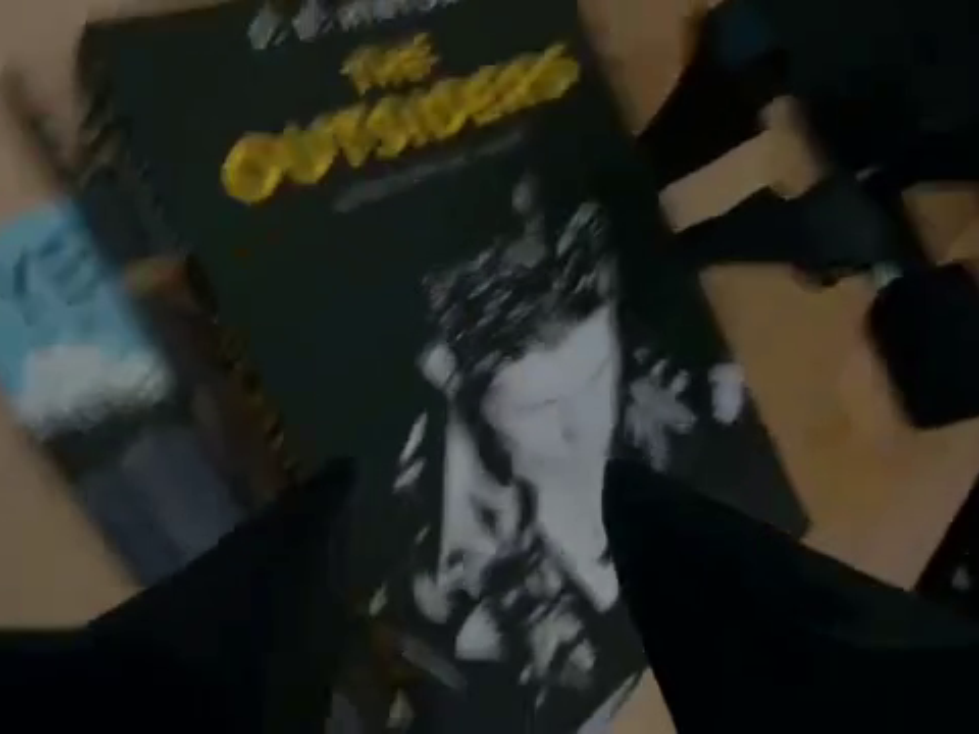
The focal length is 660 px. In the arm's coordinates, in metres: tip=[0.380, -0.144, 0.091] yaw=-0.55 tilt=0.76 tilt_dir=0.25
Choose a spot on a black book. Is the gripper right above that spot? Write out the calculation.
Black book: pixel (376, 143)
Spot straight below the gripper: (277, 486)
Gap right in the image ≈ 0.010 m
Gap up in the image ≈ 0.089 m
Image right, in the arm's axes = (cos(yaw), sin(yaw)) = (cos(-0.55), sin(-0.55)) = (0.853, -0.523)
Image up, in the arm's axes = (-sin(yaw), cos(yaw)) = (0.523, 0.853)
Move = gap right × image right + gap up × image up = 0.010 × (0.853, -0.523) + 0.089 × (0.523, 0.853) = (0.055, 0.071) m
Goal = tip + move = (0.380, -0.144) + (0.055, 0.071) = (0.435, -0.073) m
Distance to move = √(0.055² + 0.071²) = 0.090 m
Lined up (within 0.02 m)? 0.090 ≥ 0.02, so no
